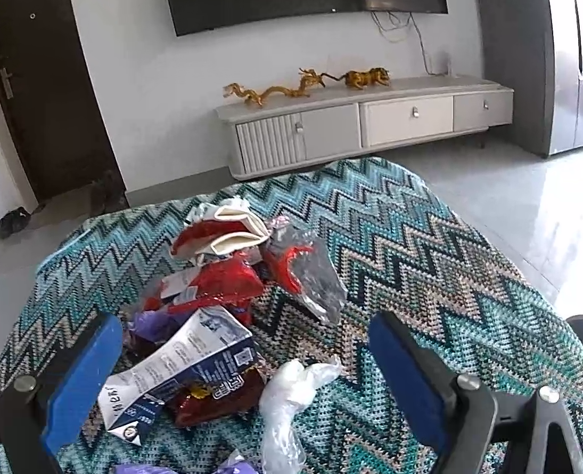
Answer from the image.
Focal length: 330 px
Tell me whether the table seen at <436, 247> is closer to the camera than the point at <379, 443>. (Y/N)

N

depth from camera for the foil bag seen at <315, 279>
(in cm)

30.2 cm

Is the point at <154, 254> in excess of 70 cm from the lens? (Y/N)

N

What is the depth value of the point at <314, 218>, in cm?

44.3 cm

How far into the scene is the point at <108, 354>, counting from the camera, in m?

0.090 m

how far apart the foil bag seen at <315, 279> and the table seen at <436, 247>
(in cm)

16.1 cm

